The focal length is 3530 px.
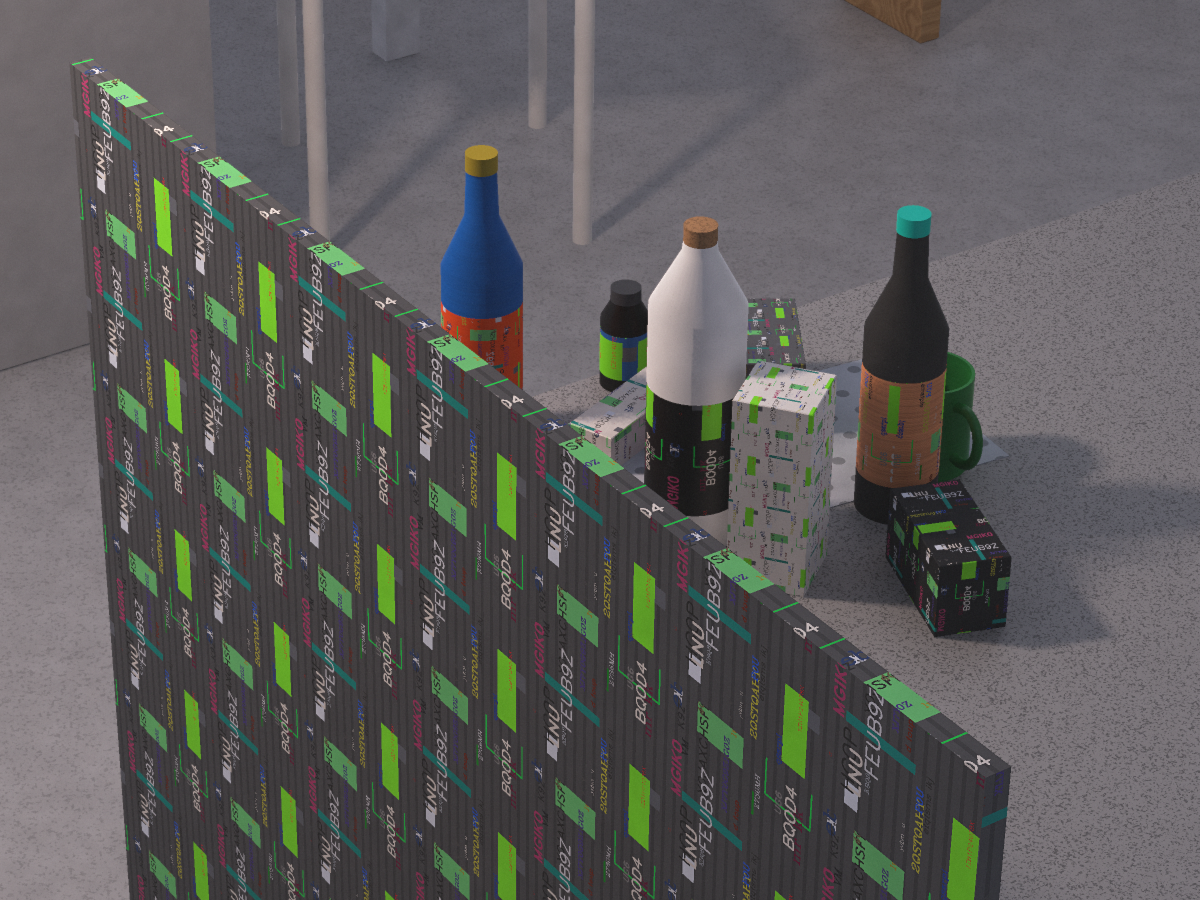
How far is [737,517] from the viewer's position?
310.2 centimetres

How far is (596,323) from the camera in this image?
490.9cm

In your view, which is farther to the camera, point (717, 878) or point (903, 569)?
point (903, 569)

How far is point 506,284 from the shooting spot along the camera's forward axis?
322.5 centimetres

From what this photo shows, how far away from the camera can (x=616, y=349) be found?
3393 mm

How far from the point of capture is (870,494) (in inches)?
126.60

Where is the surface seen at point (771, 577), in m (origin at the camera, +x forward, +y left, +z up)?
(3.122, -0.151, -0.113)

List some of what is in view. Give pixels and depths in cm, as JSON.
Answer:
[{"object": "box", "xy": [948, 558], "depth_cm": 304.3}]

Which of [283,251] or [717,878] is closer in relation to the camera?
[717,878]

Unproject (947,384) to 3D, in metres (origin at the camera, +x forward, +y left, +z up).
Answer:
(3.313, -0.326, 0.061)

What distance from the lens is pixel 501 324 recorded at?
324.3cm

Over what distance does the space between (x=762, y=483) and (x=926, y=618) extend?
0.186 meters

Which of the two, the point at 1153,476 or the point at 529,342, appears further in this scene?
the point at 529,342

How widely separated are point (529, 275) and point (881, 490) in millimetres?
1874

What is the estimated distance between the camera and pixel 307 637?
288.8cm

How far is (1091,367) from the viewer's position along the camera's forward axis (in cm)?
347.3

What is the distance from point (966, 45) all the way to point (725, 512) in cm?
267.2

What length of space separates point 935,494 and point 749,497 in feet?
0.565
